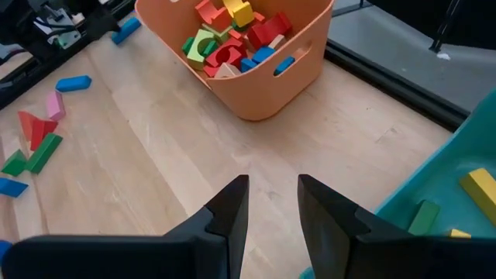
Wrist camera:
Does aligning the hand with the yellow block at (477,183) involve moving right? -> yes
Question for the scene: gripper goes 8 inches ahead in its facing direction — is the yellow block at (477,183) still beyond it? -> no
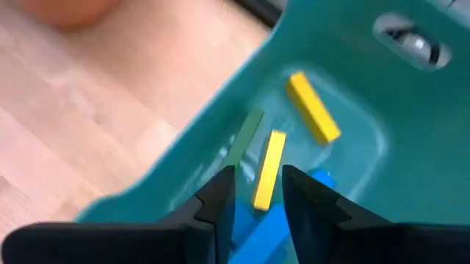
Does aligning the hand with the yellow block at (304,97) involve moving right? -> yes
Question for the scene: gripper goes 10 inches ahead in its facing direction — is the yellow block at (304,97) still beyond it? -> no
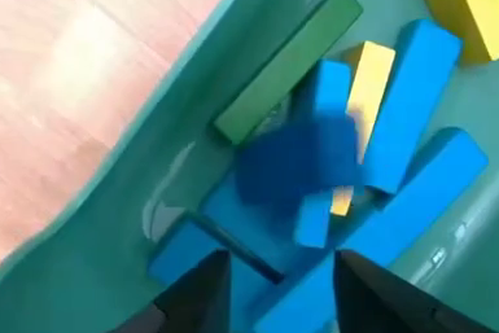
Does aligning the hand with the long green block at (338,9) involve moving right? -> yes
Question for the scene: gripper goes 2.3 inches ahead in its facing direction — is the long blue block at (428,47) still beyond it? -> yes
